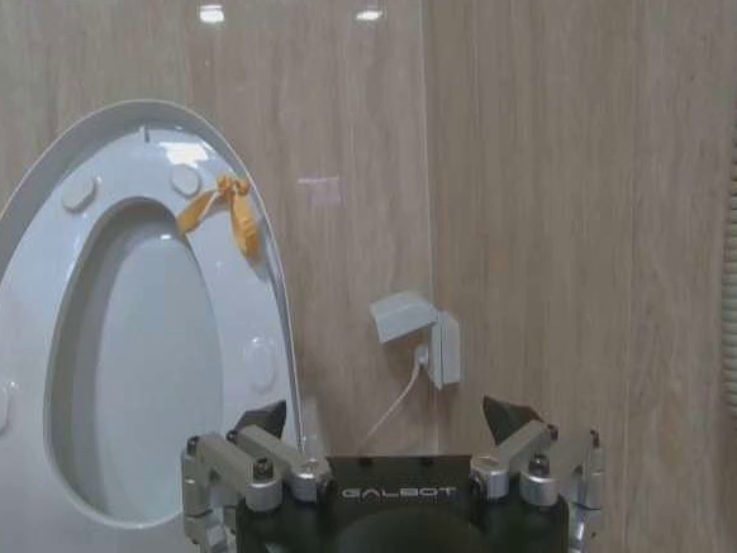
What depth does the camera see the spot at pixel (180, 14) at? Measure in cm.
77.7

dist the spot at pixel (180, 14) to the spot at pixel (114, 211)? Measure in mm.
391

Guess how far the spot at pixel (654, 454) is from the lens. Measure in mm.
336

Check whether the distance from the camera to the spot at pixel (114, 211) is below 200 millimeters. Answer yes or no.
No

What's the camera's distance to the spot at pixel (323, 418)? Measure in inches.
32.7

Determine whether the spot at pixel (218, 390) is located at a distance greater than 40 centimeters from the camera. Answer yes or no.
Yes

